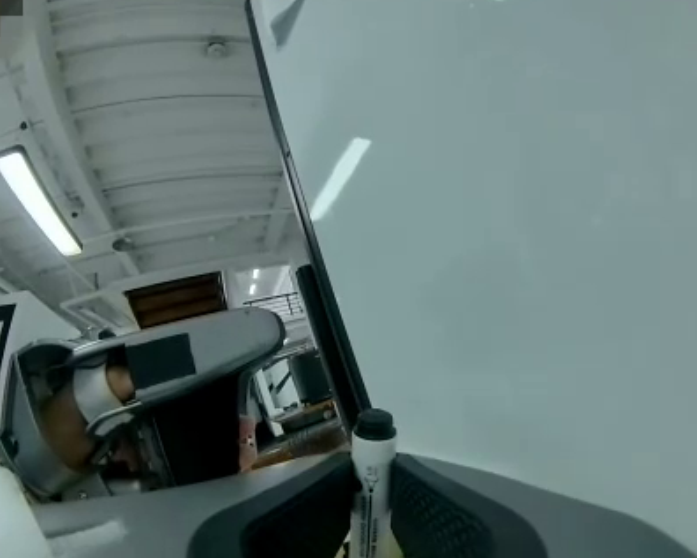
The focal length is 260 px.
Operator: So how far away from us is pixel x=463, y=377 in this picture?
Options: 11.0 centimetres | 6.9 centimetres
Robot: 11.0 centimetres
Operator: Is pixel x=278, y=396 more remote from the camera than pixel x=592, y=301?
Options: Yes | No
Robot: Yes
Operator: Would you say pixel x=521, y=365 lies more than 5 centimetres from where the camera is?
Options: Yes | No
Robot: Yes
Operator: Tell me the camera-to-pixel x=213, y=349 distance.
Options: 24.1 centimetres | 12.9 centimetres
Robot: 12.9 centimetres
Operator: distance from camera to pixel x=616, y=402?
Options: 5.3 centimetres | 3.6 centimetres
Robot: 5.3 centimetres
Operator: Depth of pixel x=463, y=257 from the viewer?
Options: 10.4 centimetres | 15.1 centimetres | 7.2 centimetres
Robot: 10.4 centimetres
